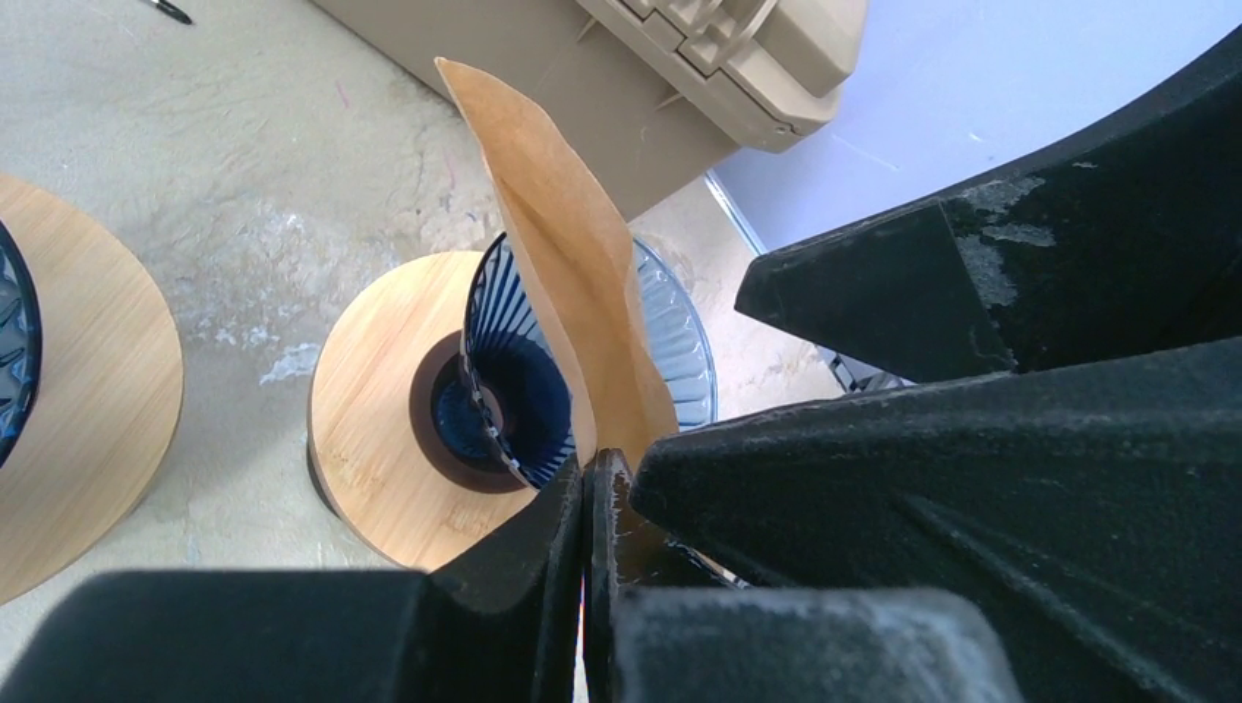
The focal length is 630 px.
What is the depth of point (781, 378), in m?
0.525
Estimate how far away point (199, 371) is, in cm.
29.7
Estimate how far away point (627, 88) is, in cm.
33.8
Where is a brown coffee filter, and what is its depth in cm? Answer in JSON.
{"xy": [567, 227], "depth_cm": 11.6}
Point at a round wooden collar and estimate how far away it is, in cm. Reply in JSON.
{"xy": [79, 467], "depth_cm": 15.9}
